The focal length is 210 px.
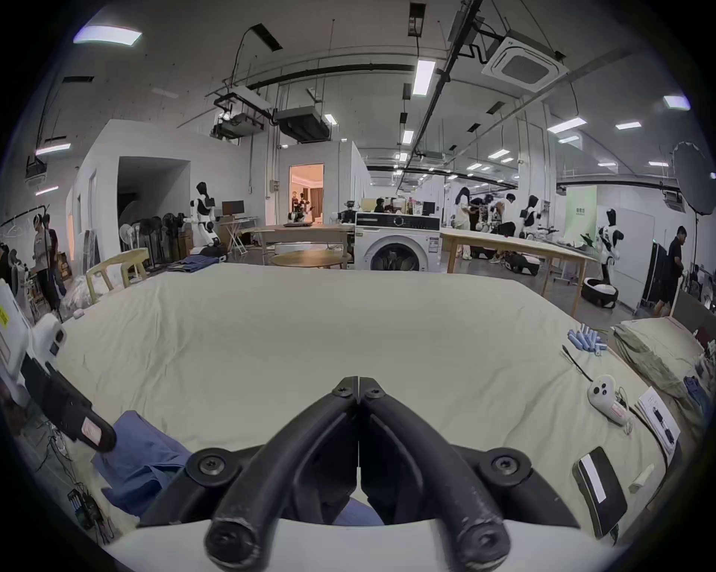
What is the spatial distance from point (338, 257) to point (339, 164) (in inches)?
197.93

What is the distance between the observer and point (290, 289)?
74.5 centimetres

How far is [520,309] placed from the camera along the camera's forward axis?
2.009 feet

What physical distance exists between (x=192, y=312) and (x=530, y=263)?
4.558 m

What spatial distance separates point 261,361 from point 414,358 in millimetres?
300

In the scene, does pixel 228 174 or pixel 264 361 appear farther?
pixel 228 174

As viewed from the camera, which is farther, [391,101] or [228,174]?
[391,101]

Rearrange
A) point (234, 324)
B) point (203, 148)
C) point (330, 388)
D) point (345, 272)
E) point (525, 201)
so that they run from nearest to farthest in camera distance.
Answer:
1. point (330, 388)
2. point (234, 324)
3. point (345, 272)
4. point (203, 148)
5. point (525, 201)

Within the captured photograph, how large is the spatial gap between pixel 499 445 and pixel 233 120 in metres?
6.437

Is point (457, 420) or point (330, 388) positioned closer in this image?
point (457, 420)

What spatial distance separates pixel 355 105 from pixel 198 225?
6.747m

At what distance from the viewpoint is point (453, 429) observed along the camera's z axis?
23.2 centimetres

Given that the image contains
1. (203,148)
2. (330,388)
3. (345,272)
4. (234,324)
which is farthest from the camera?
(203,148)

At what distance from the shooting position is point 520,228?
3.278 meters

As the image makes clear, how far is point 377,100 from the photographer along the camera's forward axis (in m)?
5.592

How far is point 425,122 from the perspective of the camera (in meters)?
4.699

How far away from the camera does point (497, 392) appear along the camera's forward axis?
285 mm

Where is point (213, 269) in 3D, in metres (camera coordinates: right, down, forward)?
(-0.789, -0.094, 0.985)

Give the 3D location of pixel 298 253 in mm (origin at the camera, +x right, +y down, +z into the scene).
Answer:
(-608, -337, 2099)

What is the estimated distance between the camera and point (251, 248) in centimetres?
482.2

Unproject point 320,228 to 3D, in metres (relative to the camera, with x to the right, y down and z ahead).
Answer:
(-0.278, -0.425, 1.504)

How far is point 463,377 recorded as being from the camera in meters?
0.333

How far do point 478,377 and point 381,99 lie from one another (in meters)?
8.530
